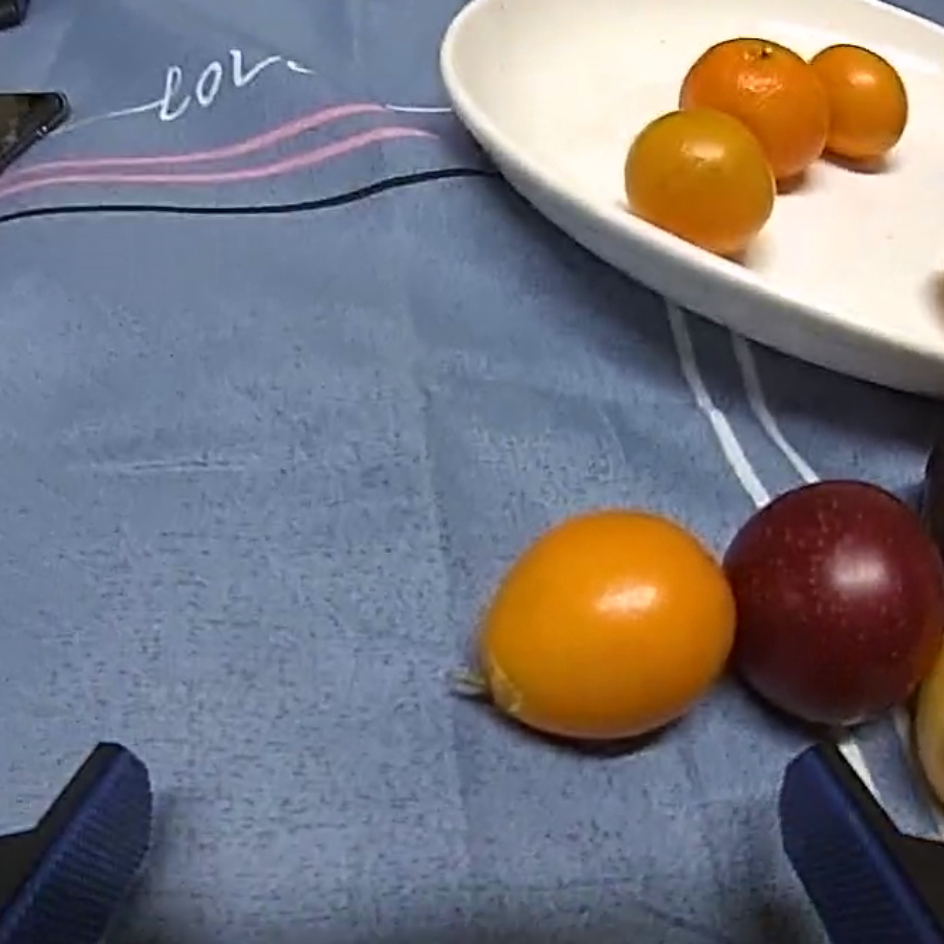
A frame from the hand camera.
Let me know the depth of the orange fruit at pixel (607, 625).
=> Depth: 12.0 centimeters.
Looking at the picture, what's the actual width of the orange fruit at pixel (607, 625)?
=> It's about 3.5 centimeters across.
